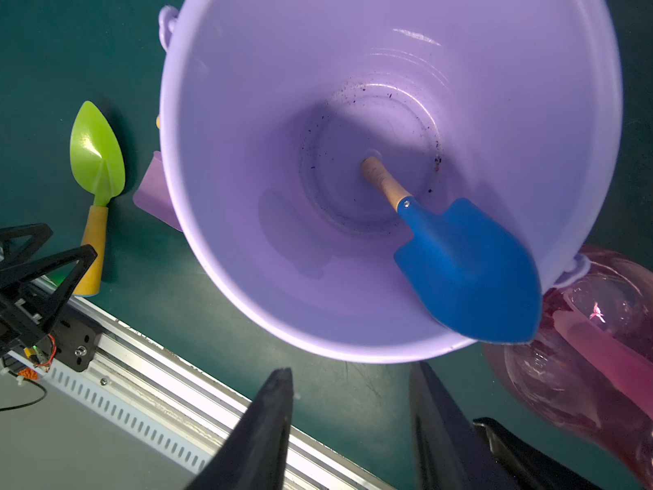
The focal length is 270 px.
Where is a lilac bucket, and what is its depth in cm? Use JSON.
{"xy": [477, 90], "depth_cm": 19.9}
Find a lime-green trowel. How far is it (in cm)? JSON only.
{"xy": [96, 157], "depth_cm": 31.8}
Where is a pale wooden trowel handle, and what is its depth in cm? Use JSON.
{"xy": [376, 174], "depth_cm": 25.7}
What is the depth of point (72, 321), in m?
0.363
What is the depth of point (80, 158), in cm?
32.1
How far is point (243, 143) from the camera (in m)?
0.184
